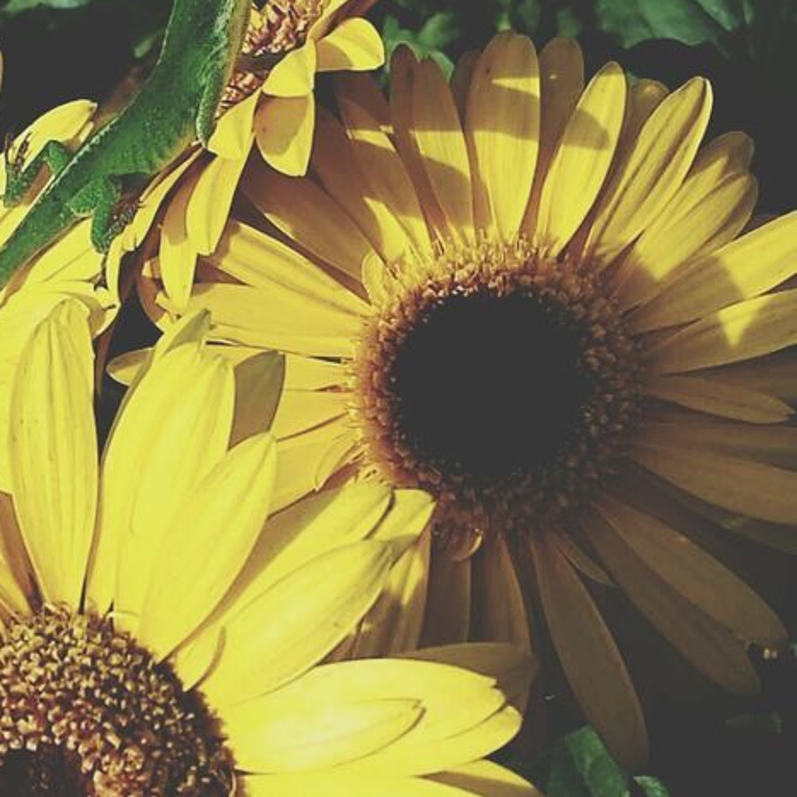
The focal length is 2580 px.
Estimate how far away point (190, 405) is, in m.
0.30
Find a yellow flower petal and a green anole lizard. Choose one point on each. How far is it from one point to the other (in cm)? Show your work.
Yellow flower petal: pixel (57, 451), depth ≈ 31.1 cm
Green anole lizard: pixel (151, 113), depth ≈ 30.6 cm
Difference in the image plane ≈ 4.2 cm
Depth difference = 31.1 − 30.6 = 0.5 cm
Distance = √(difference in the image plane² + depth difference²) = √(4.2² + 0.5²) = 4.2 cm
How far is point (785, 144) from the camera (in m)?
0.41
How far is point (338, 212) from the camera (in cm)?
34.7
